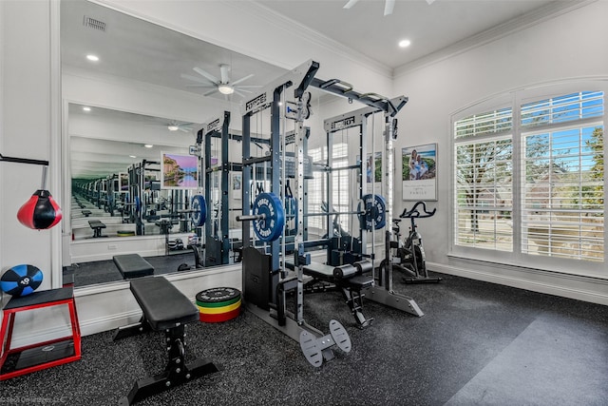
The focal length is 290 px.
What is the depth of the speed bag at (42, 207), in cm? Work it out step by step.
Opposite edges: (21, 224), (51, 194)
True size: about 29.2 cm
Apparent size = sqrt((51 - 21)^2 + (224 - 194)^2) = 42 px
Depth = focal length * true size / apparent size = 290 * 29.2 / 42 = 201.6 cm
